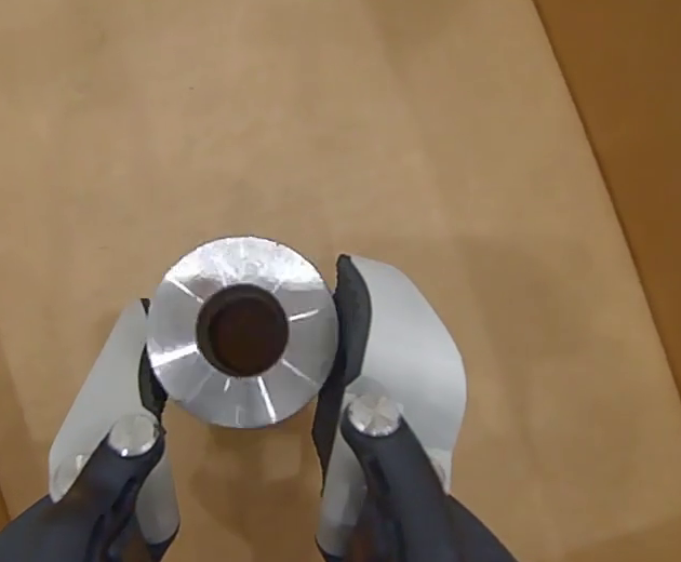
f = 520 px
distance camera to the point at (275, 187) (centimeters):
15.5
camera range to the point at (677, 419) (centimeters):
15.7
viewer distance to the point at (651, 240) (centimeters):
14.9
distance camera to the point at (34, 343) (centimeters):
14.6
